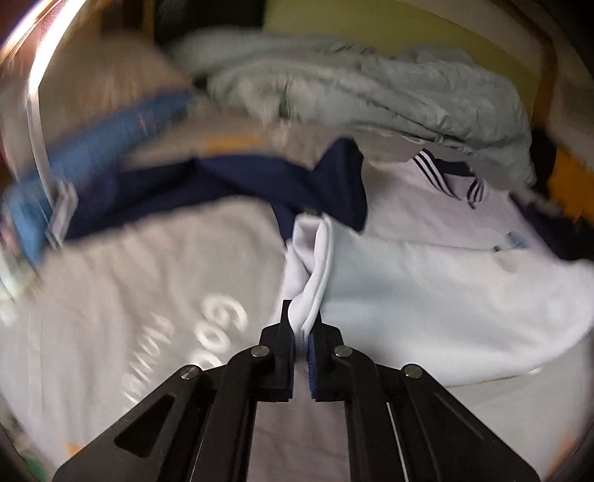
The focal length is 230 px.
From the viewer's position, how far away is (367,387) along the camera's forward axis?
0.057 meters

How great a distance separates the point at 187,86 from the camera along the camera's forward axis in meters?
0.543

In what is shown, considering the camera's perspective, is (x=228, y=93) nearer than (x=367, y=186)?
No

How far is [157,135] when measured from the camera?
1.555 feet

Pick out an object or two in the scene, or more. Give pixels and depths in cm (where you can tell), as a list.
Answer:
- grey fluffy blanket (371,85): 43.3 cm
- blue strap (93,148)
- pale bed sheet (111,297): 16.6 cm
- white shirt (427,282): 17.7 cm

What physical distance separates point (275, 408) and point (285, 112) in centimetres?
60.1

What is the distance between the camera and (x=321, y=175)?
0.964 feet

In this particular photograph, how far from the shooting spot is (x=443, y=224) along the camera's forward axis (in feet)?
0.878

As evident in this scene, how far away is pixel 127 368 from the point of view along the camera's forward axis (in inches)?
4.91

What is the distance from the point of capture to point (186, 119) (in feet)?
1.805

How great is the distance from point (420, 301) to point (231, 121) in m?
0.578

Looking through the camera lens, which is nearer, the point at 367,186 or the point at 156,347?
the point at 156,347

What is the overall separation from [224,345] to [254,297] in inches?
1.96

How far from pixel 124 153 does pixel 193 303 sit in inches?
18.12

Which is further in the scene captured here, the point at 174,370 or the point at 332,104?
the point at 332,104

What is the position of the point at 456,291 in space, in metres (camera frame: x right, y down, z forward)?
(0.151, 0.041, 0.173)

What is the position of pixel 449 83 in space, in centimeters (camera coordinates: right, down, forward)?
(47.0, -50.2, 43.5)

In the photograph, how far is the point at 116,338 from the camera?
0.140 metres
